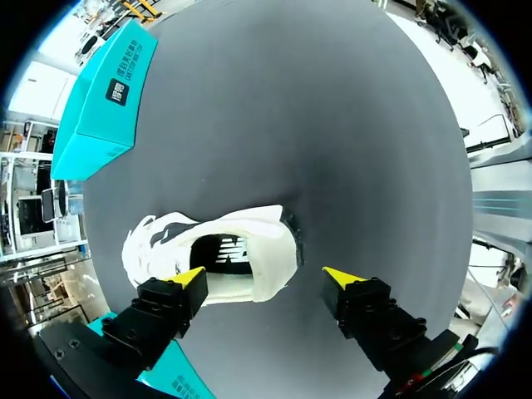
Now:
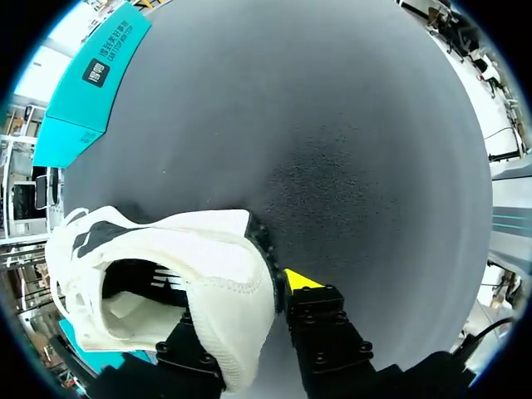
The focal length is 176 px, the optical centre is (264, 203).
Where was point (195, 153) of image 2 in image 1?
[232, 164]
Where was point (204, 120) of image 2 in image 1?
[237, 138]
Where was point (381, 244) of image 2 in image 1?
[378, 227]
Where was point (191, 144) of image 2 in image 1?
[227, 157]
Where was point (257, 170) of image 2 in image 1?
[284, 177]
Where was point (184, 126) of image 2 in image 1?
[219, 142]
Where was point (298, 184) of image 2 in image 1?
[315, 185]
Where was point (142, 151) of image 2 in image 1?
[179, 163]
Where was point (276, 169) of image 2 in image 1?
[298, 175]
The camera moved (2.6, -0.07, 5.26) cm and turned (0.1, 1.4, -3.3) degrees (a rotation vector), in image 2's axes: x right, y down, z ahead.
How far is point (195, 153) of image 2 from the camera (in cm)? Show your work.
In image 1: (232, 164)
Lens distortion: too large to triangulate
Estimated depth ~ 16.0 cm
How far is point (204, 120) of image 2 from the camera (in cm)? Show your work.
In image 1: (237, 138)
Lens distortion: too large to triangulate
Estimated depth ~ 15.9 cm
